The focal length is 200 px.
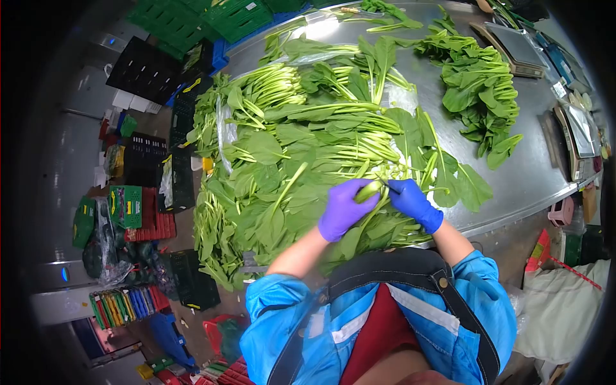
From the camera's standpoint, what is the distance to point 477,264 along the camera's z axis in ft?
0.89

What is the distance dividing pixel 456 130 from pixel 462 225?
0.957 ft

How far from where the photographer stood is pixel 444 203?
0.48 m

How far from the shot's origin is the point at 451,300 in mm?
191

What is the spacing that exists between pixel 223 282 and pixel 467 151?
1.23 metres

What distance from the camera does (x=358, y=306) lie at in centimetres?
21.0

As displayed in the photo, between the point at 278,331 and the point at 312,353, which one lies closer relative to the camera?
the point at 312,353

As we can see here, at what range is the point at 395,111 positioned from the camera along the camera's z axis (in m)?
0.51

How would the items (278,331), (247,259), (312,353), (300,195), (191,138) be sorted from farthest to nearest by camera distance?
(191,138)
(247,259)
(300,195)
(278,331)
(312,353)

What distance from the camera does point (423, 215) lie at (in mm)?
351

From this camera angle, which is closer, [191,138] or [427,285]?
[427,285]

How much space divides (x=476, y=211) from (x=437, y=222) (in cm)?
24.9

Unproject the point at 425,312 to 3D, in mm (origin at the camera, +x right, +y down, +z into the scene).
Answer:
(120, 118, 170)

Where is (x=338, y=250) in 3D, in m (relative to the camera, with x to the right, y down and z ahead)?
(0.048, 0.100, 0.428)

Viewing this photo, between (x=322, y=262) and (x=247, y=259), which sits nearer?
(x=322, y=262)

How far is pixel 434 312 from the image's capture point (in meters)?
0.16

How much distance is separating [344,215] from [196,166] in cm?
162.4

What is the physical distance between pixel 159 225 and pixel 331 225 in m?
2.15

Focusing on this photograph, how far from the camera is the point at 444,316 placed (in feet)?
0.50

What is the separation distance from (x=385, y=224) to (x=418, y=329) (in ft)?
1.08

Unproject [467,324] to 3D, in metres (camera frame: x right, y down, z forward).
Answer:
(0.181, 0.143, 0.151)

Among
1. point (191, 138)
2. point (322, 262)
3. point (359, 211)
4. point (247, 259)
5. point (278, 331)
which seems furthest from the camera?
point (191, 138)

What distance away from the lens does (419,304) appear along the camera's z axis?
18.2 cm
